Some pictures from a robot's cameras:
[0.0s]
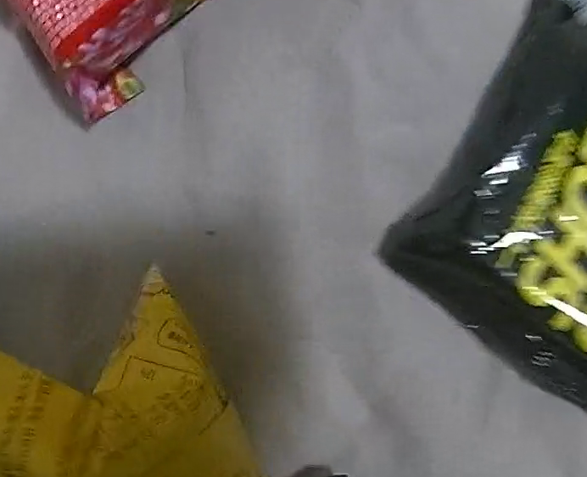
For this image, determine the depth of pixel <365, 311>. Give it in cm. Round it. approx. 15 cm
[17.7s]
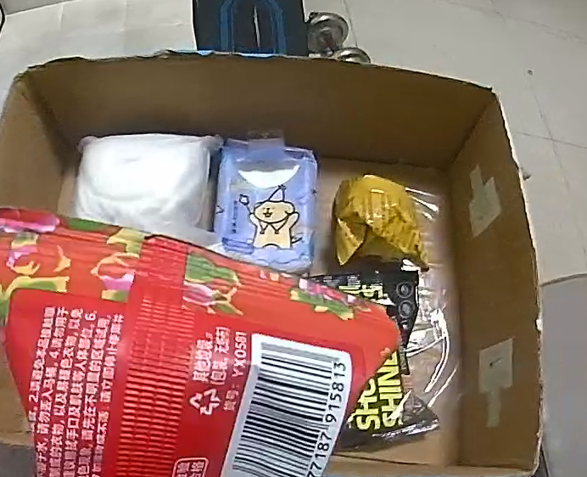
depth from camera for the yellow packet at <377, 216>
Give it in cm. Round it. approx. 35 cm
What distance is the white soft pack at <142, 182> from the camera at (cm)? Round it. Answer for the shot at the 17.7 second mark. approx. 34 cm
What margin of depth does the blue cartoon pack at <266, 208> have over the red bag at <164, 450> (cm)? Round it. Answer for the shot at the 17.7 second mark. approx. 31 cm
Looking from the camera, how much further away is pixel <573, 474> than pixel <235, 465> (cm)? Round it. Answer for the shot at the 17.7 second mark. approx. 56 cm
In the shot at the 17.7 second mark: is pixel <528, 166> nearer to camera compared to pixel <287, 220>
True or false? false
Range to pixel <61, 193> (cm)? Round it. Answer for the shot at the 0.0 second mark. approx. 15 cm
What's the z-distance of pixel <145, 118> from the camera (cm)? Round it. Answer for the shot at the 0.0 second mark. approx. 15 cm
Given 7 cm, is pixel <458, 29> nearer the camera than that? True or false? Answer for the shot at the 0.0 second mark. false
